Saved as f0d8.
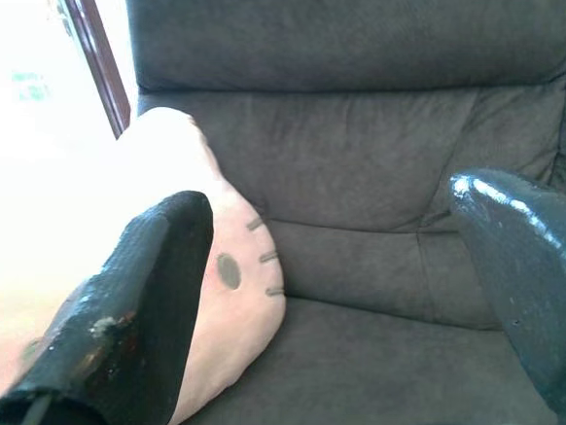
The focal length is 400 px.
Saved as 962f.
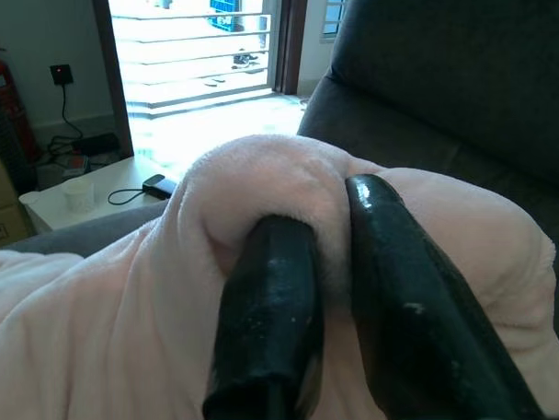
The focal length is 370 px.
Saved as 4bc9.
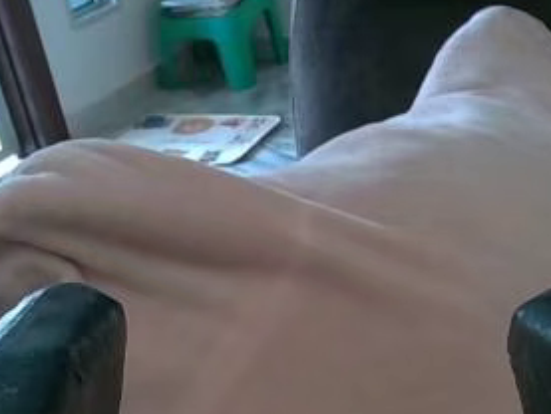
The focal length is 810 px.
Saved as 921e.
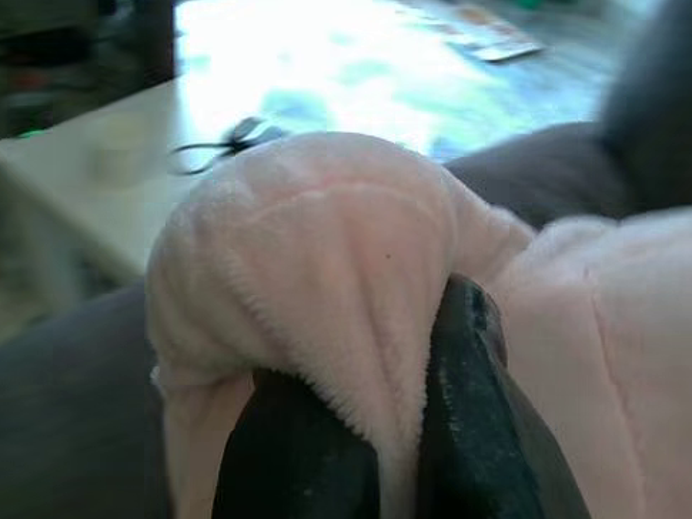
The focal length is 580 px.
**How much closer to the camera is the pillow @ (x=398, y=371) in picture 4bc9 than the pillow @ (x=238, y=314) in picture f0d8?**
19.3 centimetres

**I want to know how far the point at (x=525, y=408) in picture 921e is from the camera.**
6.4 centimetres

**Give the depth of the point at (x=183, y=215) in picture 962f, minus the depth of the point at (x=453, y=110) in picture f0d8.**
-40.5 centimetres

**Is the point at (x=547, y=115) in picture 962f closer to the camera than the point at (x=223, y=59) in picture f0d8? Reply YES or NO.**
YES

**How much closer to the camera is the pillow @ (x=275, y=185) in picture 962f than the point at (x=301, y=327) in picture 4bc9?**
17.2 centimetres

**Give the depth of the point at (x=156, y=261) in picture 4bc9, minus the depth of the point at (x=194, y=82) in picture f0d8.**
-36.8 centimetres

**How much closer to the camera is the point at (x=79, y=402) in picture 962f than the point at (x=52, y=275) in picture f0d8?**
21.3 centimetres

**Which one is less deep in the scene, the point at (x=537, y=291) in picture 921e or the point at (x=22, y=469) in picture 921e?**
the point at (x=537, y=291) in picture 921e

